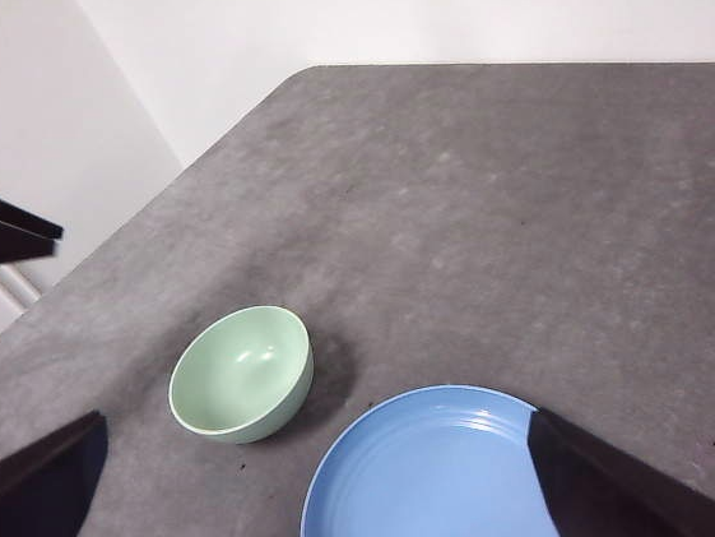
Query: whats the distance gripper tips -> the plate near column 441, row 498
(in centimetres) Digits only.
Result: 31.9
